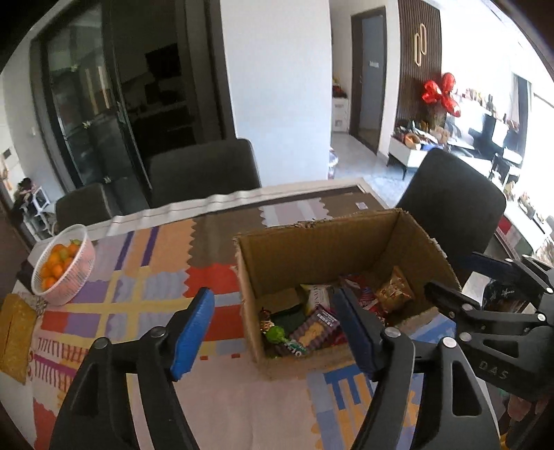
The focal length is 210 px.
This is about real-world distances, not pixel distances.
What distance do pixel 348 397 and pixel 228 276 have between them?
291 mm

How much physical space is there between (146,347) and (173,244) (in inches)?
16.90

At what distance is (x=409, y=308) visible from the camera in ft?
0.843

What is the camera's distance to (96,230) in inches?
20.59

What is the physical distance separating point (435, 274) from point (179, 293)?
410mm

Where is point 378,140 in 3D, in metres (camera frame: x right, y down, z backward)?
(1.337, -1.222, -2.306)

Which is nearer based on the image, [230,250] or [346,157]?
[230,250]

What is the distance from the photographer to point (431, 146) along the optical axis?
166.0 cm

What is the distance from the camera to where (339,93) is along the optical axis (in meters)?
2.791

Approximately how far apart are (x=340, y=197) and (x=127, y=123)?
4.620 feet

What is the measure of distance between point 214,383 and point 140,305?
0.694ft

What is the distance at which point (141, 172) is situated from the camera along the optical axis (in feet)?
4.231

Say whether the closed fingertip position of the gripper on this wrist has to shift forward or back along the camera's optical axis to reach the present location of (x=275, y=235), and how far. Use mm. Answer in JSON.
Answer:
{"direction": "forward", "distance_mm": 117}

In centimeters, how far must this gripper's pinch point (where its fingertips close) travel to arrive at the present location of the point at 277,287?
20.1

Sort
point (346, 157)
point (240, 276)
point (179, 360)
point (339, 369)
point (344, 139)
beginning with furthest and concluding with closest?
point (344, 139) > point (346, 157) > point (339, 369) > point (240, 276) > point (179, 360)

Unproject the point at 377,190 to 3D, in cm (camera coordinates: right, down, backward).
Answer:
(100.1, -43.5, -186.0)

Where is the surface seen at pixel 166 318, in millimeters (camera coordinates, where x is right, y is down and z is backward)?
(-191, 146, -320)

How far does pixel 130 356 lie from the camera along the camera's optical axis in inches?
2.47

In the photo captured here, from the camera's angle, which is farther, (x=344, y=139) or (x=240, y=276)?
(x=344, y=139)

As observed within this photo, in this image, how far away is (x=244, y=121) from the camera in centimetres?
110.5

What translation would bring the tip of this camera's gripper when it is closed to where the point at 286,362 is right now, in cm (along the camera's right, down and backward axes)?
(1.0, 6.3, -1.2)

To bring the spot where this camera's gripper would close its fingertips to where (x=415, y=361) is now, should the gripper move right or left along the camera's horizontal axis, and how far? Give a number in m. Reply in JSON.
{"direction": "right", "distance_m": 0.058}

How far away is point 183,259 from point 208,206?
185 mm

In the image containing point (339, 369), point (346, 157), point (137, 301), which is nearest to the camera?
point (339, 369)

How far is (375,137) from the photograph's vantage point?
8.925ft

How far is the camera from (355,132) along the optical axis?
3.063 metres

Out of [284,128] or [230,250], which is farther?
[284,128]
